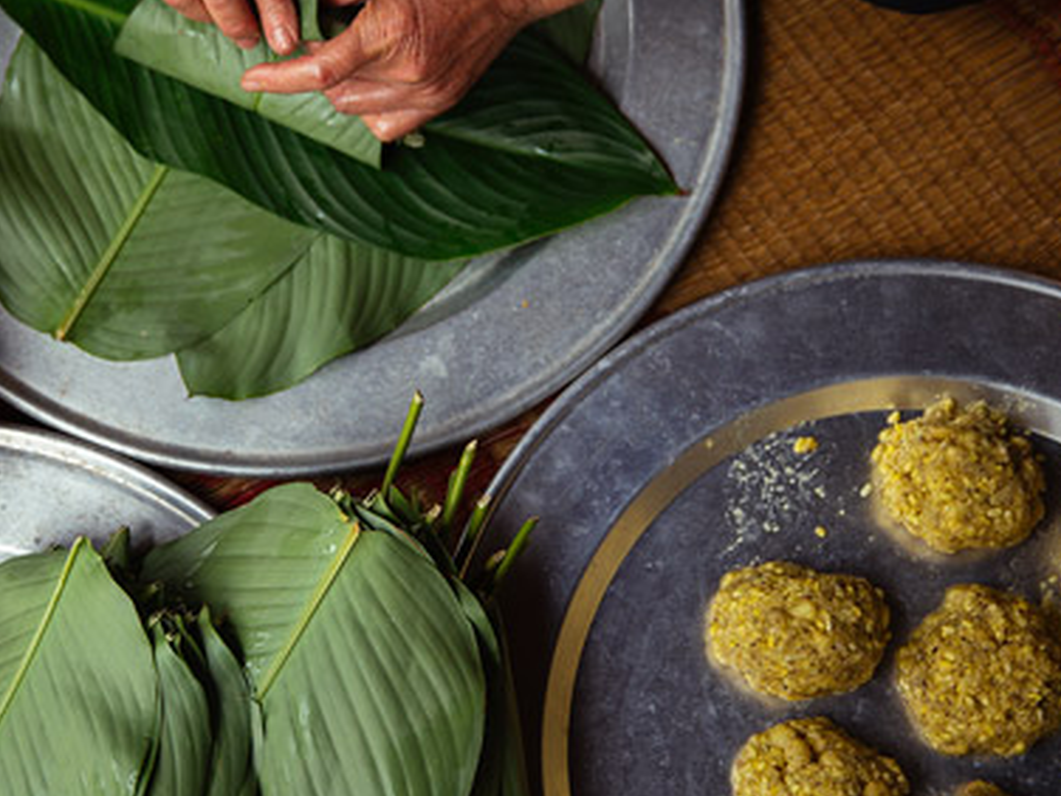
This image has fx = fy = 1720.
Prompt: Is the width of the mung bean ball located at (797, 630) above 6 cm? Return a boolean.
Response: True

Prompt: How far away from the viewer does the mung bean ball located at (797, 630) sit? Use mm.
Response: 841 mm

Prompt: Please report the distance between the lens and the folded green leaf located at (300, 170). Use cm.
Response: 85 cm

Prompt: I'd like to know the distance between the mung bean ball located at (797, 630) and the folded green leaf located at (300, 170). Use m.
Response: 0.33 m

